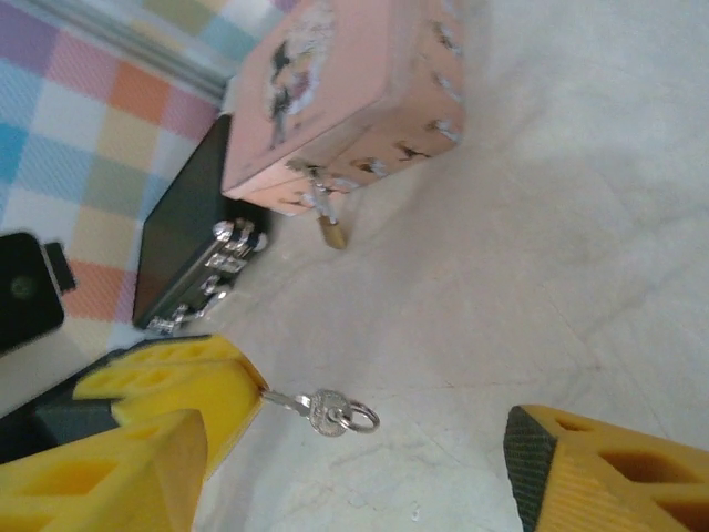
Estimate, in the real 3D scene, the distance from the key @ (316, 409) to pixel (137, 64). 81.9 centimetres.
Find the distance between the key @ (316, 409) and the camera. 13.4 centimetres.
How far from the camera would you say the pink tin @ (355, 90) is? 32.0 centimetres.
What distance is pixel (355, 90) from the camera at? 32.0 centimetres.
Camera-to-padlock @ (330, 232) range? 41.2 centimetres.
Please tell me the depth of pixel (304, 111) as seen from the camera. 36.9 centimetres.
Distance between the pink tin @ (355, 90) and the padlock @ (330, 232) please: 13.6 centimetres.
